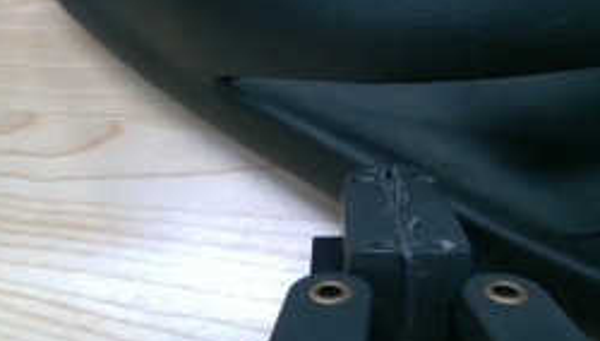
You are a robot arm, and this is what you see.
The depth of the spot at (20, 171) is 17.0 cm.
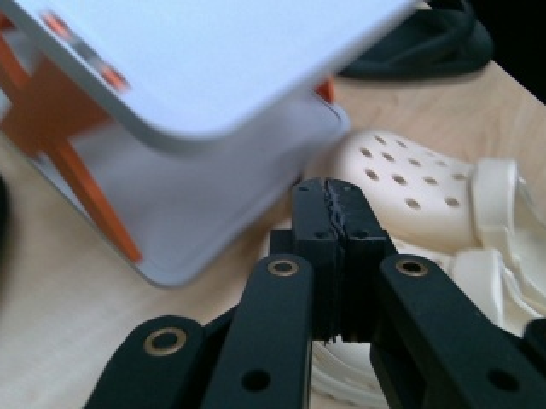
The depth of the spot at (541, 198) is 40.6 cm.
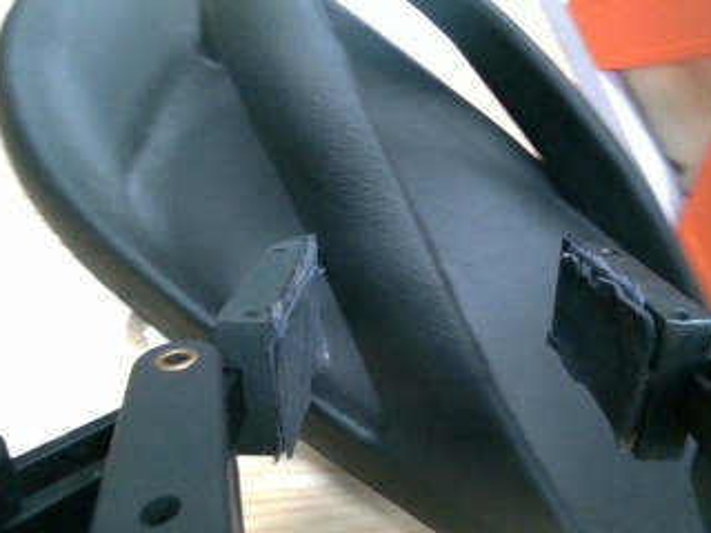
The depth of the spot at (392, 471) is 10.9 cm.
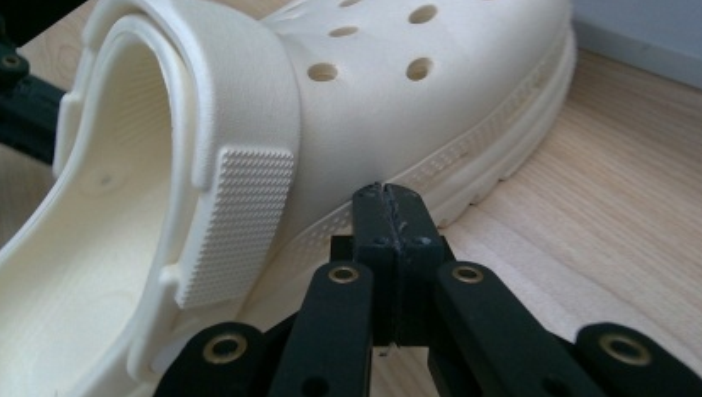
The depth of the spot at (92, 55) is 10.0 cm.
